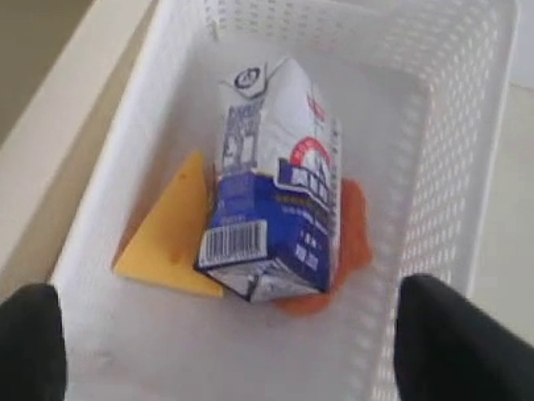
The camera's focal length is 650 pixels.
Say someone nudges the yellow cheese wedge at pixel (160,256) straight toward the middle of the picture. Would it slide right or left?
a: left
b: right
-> b
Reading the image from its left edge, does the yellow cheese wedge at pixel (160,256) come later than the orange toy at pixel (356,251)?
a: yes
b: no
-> b
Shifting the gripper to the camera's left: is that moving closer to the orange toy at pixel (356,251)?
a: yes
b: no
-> b
